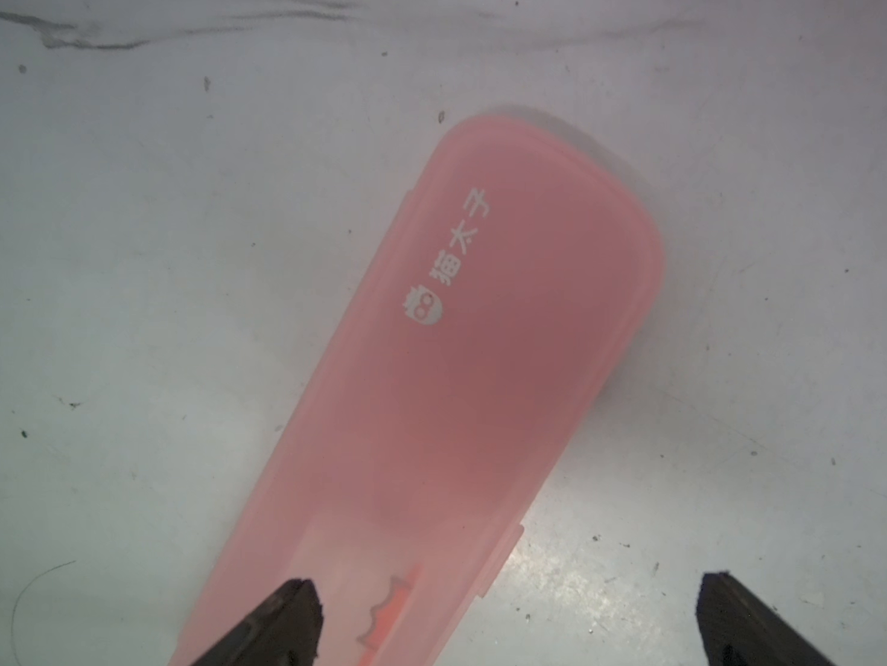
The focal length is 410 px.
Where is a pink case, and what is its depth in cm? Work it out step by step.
Location: (498, 307)
Endpoints: (319, 652), (579, 152)
Apparent size = sqrt((579 - 319)^2 + (652 - 152)^2) = 564 px
Physical size: about 17.8 cm
Depth = focal length * physical size / apparent size = 410 * 17.8 / 564 = 12.9 cm
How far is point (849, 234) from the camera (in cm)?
12.5
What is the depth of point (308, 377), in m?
0.13
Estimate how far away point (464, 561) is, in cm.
13.8
